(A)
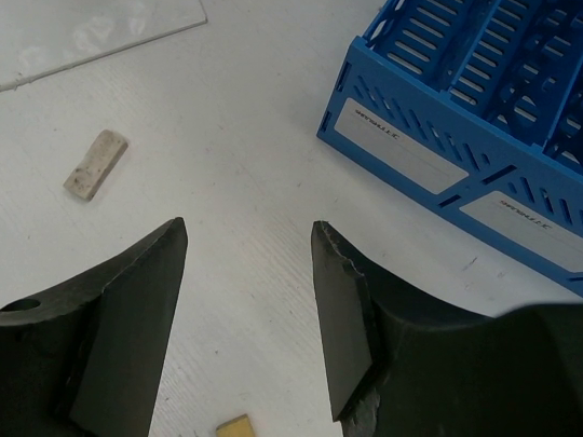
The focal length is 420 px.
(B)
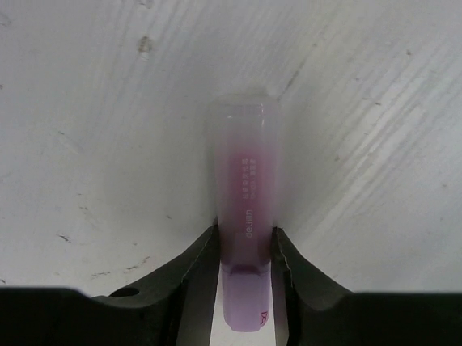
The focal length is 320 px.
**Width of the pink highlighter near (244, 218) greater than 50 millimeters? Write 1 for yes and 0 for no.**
0

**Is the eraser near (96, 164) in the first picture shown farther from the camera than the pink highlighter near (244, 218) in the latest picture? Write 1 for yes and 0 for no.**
1

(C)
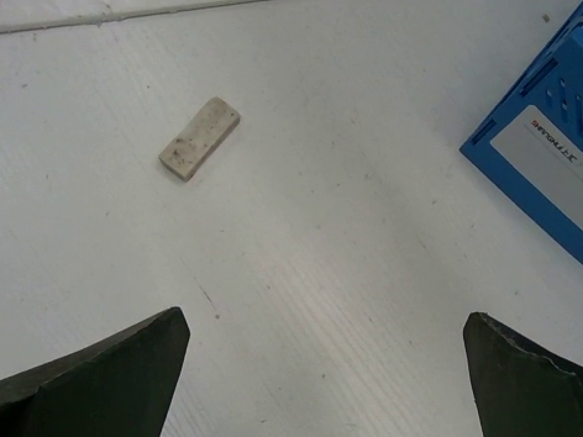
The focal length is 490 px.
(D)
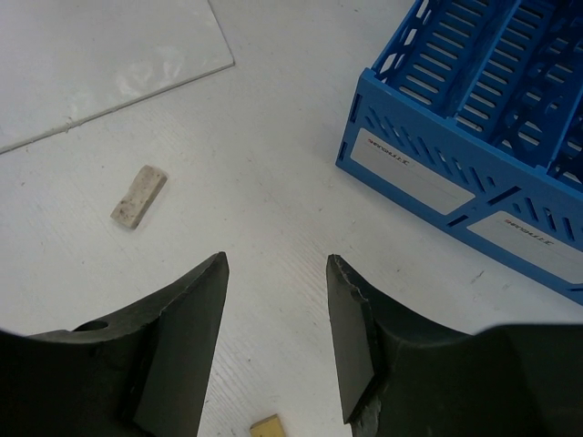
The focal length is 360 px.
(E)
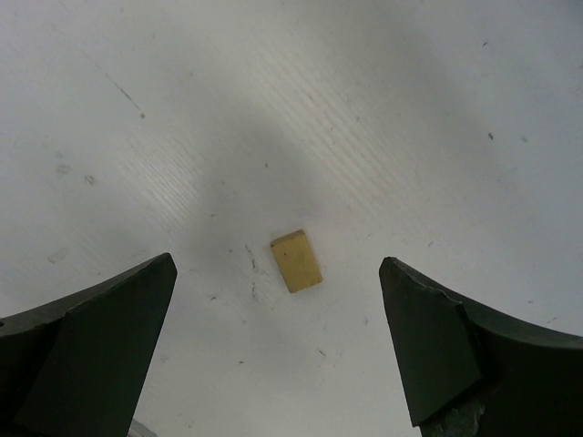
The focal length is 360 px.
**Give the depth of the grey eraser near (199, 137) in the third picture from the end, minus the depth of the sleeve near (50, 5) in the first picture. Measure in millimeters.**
-69 millimeters

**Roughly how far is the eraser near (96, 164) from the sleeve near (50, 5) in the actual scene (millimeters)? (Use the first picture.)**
~159 millimeters

